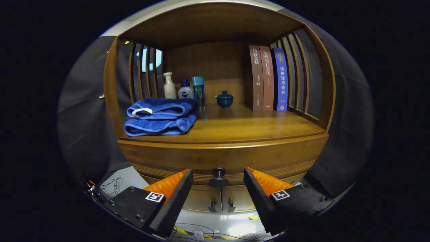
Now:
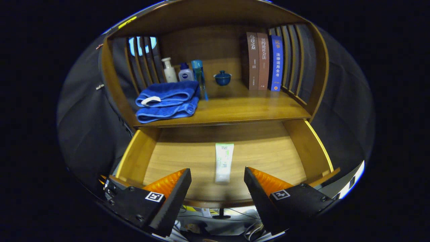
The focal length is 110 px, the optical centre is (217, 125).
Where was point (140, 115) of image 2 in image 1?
[128, 126]
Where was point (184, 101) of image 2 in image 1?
[178, 117]
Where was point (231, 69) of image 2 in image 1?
[234, 90]
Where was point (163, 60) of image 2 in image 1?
[164, 74]
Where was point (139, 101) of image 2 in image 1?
[131, 111]
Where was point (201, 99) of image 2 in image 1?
[199, 119]
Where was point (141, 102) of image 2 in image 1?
[132, 111]
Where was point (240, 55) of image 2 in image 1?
[242, 75]
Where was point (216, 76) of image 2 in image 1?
[218, 96]
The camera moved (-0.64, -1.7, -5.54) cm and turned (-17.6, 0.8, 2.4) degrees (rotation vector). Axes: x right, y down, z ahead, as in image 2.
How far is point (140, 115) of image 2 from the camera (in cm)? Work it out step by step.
Same point in image 1: (128, 126)
Lens distortion: too large to triangulate
Estimated depth ~ 24.9 cm
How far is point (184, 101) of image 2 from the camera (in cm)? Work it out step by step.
Same point in image 1: (178, 117)
Lens distortion: too large to triangulate
Estimated depth ~ 27.9 cm
